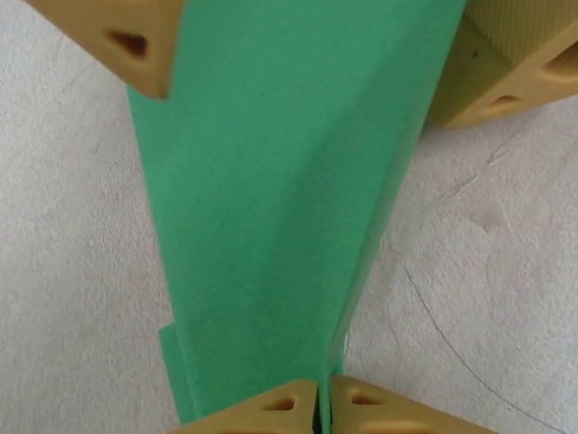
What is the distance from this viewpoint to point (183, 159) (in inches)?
4.99

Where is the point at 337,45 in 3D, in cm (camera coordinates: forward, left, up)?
(12.4, -1.3, 4.6)

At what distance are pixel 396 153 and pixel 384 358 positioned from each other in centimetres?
4.8

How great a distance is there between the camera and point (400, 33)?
0.376 ft

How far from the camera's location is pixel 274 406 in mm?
80

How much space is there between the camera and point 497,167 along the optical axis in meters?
0.106

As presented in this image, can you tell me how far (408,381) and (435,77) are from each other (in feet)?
0.213

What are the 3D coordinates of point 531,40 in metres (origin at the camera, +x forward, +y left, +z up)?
(0.071, -0.038, 0.028)

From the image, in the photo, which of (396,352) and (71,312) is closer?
(396,352)

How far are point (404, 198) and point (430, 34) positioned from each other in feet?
0.125

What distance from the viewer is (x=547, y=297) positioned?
0.093 metres

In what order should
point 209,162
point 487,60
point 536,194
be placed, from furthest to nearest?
point 209,162 > point 536,194 > point 487,60

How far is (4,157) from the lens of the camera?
5.61 inches

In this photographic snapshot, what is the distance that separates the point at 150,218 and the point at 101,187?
1.9 cm

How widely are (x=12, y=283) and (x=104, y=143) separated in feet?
0.147

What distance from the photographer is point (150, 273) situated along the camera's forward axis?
0.117m

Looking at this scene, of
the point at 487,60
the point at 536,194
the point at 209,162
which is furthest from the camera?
the point at 209,162

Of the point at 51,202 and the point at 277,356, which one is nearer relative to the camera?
the point at 277,356

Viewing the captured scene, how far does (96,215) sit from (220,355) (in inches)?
2.07

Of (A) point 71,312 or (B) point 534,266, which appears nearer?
(B) point 534,266

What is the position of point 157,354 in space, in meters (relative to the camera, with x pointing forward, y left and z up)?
(0.109, 0.031, -0.032)

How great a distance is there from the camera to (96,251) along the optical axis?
0.123 meters

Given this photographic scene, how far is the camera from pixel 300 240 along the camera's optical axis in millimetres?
110
